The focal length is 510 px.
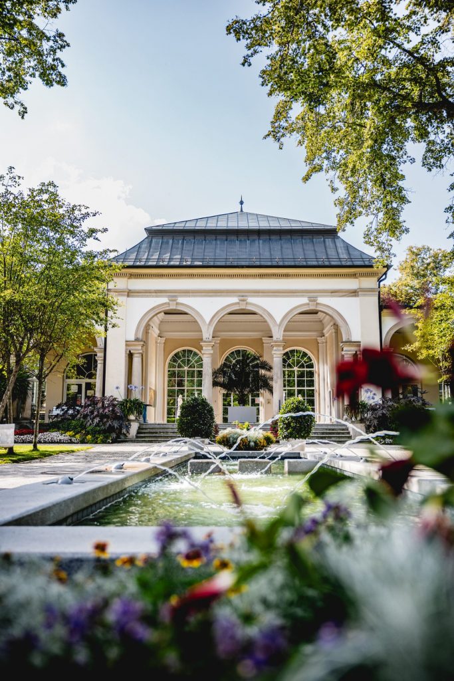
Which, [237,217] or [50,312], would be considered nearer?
[50,312]

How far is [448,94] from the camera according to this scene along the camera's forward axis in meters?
9.30

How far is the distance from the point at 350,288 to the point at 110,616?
62.7 ft

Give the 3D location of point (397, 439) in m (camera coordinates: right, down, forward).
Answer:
(0.50, 0.29, 1.50)

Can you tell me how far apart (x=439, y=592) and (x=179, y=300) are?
18928mm

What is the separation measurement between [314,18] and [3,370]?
13.8 meters

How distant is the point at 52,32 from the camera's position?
783 cm

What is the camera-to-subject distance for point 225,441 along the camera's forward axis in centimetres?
1110

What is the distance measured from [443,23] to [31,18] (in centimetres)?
673

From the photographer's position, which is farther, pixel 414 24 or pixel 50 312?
pixel 50 312

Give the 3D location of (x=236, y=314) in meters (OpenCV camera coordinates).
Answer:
(0.42, -1.16, 23.06)

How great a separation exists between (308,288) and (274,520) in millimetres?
18742

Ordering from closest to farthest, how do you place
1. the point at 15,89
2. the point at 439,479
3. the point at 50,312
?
the point at 439,479
the point at 15,89
the point at 50,312

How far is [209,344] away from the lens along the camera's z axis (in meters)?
19.2

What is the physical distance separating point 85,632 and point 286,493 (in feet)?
17.0

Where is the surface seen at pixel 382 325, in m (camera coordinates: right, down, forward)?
(6.05, -0.58, 19.86)

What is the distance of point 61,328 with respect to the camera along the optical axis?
12969mm

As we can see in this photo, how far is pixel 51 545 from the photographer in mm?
2211

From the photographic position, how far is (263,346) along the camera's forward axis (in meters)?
23.3

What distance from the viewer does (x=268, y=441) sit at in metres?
11.2

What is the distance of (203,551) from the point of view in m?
1.54

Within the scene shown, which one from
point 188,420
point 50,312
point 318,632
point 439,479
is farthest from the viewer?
point 188,420

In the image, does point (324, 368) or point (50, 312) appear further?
point (324, 368)
